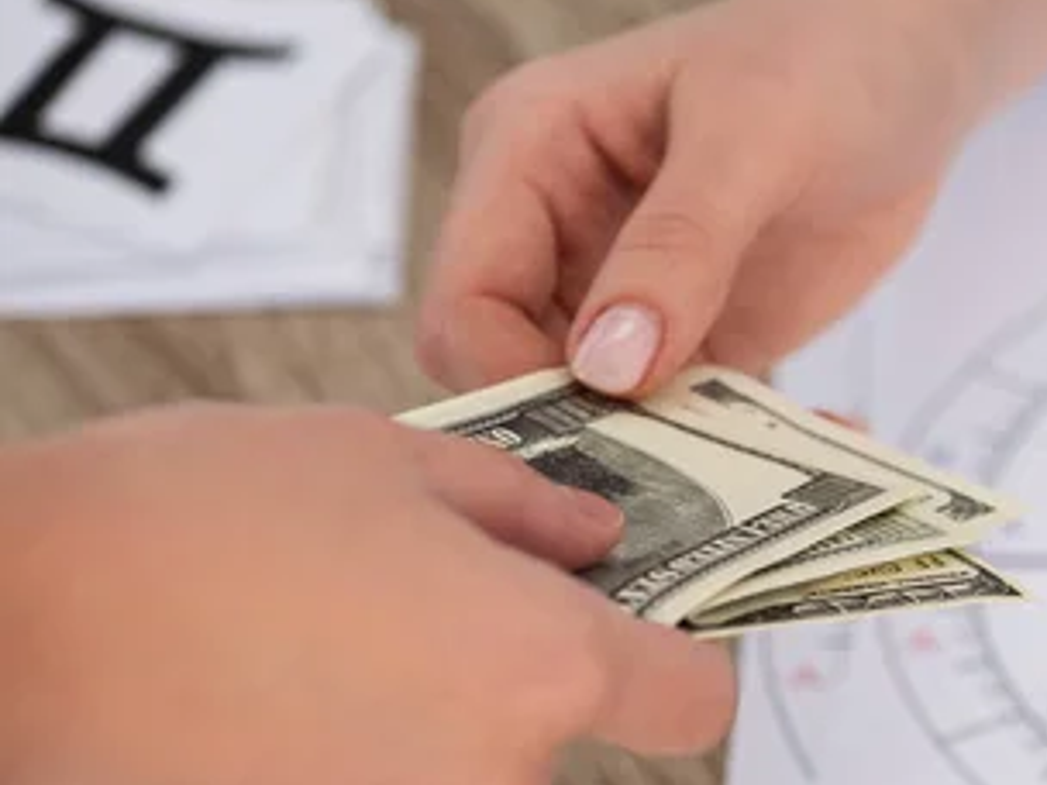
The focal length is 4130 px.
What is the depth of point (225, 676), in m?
0.498
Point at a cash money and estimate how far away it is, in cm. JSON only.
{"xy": [745, 500], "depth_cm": 56.3}
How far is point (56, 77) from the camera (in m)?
0.704
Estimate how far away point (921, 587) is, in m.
0.548
